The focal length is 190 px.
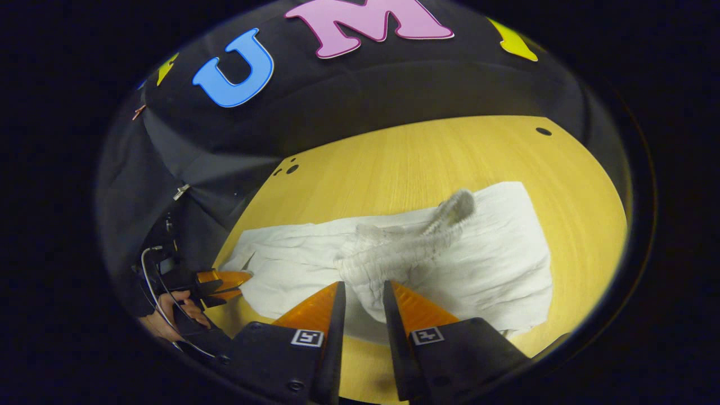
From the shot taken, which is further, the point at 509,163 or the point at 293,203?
the point at 293,203

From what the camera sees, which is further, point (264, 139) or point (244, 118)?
point (264, 139)

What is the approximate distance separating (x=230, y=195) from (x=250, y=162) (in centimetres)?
27.1

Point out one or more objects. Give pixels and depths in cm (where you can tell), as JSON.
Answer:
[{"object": "trousers", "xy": [489, 253], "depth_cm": 17.0}, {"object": "table", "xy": [393, 157], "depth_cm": 42.3}, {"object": "ribbed elastic waistband", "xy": [405, 247]}]

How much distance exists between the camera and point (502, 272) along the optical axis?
0.14 meters

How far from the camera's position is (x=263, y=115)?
0.47 metres

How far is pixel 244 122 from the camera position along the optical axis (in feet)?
1.57

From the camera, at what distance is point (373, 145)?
0.50m

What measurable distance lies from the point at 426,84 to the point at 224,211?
3.738 feet

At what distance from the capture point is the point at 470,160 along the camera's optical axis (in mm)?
324

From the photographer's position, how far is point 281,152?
2.151ft

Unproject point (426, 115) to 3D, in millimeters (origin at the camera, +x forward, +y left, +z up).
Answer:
(474, -207, 327)

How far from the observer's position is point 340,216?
348 mm

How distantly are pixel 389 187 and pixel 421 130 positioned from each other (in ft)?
0.90

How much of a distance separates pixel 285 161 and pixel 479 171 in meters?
0.72

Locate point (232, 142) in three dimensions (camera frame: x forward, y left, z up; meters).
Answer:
(0.549, 0.523, 0.297)

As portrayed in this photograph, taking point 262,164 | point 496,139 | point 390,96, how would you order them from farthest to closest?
point 262,164
point 390,96
point 496,139

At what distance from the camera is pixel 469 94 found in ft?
1.20
